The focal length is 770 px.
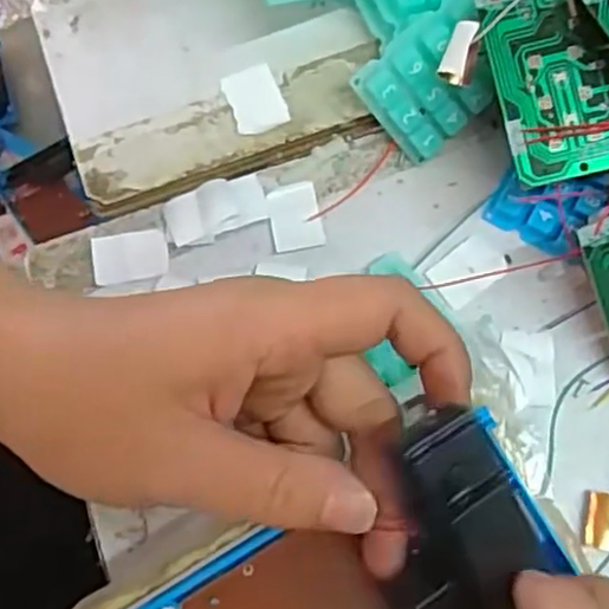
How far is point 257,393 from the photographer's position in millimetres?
233

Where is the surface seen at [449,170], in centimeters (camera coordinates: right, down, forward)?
(6.1, -5.6, 31.5)

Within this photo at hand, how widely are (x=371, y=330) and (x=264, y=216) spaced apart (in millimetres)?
111

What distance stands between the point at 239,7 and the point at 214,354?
183mm

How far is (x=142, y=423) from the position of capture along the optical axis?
0.680 feet

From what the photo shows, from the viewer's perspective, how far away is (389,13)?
0.30 metres

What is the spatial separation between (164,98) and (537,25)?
0.15 m

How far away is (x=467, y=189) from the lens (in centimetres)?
31.4

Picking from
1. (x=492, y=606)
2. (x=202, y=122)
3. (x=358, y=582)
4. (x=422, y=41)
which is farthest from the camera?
(x=202, y=122)

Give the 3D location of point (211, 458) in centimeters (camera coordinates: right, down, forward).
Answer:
(-2.4, 4.0, 20.8)

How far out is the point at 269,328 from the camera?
21.2cm

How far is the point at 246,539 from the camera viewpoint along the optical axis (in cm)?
25.5

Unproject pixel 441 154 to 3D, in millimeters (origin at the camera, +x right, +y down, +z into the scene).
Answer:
(57, -63, 316)

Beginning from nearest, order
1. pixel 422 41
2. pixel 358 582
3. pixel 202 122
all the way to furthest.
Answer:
pixel 358 582, pixel 422 41, pixel 202 122

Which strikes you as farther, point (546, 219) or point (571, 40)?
point (546, 219)

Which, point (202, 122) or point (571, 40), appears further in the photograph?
point (202, 122)

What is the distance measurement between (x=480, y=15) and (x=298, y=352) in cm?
14.5

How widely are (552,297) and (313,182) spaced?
0.11 meters

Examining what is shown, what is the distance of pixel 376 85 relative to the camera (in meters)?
0.29

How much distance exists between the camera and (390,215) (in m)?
0.32

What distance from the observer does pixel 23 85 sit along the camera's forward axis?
1.13 metres

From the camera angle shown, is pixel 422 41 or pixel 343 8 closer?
pixel 422 41

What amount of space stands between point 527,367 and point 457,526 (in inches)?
4.70
